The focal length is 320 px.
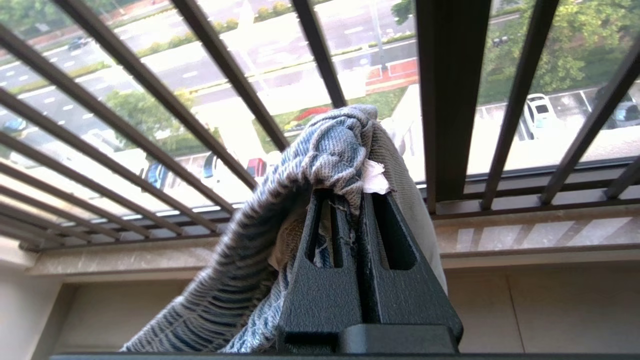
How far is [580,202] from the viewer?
0.80 metres

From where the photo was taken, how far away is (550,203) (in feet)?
2.69

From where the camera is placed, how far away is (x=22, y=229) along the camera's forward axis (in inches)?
47.45

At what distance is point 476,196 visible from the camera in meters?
0.87
